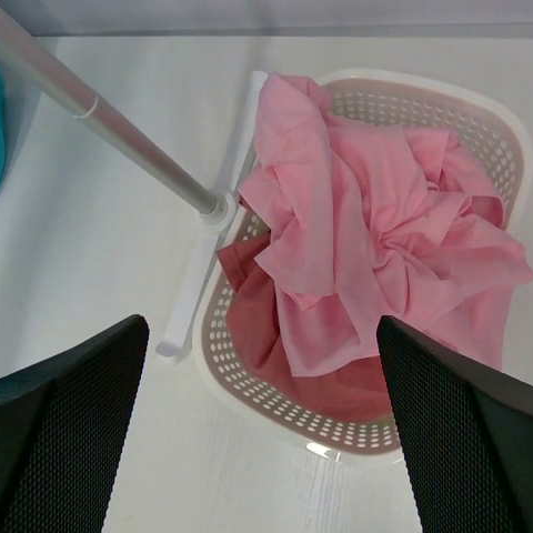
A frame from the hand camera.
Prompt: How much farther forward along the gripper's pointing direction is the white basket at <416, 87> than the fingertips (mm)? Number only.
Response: 306

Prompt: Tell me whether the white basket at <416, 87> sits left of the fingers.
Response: no

